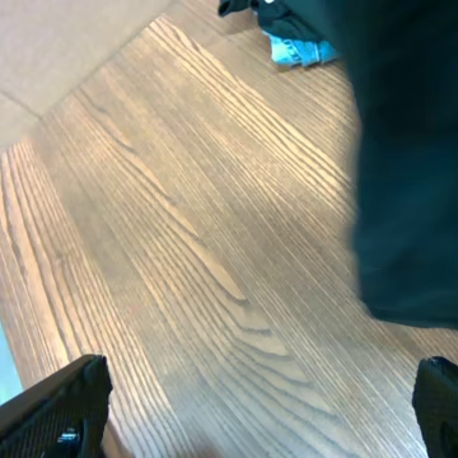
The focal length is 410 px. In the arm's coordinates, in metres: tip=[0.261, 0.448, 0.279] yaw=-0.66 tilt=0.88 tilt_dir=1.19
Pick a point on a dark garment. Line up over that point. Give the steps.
Dark garment: at (283, 24)
Where the gripper would land: (367, 396)
Offset right in the picture ~ -0.051 m
Offset up in the picture ~ 0.384 m
Picture right, in the arm's axes = (cos(yaw), sin(yaw)) = (cos(-0.66), sin(-0.66)) = (0.790, -0.613)
Picture up, in the arm's axes = (-sin(yaw), cos(yaw)) = (0.613, 0.790)
Move = offset right * picture right + offset up * picture up = -0.051 * (0.790, -0.613) + 0.384 * (0.613, 0.790) = (0.195, 0.335) m
New position = tip + move = (0.261, 0.448) + (0.195, 0.335) = (0.456, 0.783) m
Distance to move = sqrt(0.195**2 + 0.335**2) = 0.388 m
Lined up already (within 0.02 m)? 0.388 >= 0.02, so no
